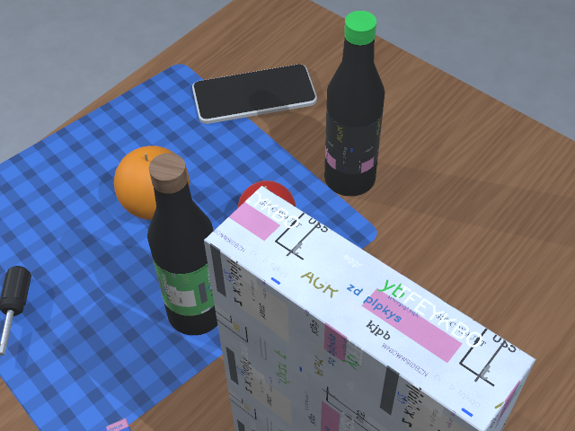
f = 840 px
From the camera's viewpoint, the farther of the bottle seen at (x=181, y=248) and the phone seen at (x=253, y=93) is the phone.
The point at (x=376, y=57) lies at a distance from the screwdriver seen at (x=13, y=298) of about 553 mm.
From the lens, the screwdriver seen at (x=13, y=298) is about 857 mm away.
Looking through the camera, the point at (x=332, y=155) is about 920 mm away.
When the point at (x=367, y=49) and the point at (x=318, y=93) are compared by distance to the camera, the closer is the point at (x=367, y=49).
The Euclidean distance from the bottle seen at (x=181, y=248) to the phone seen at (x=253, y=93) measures 367 mm.
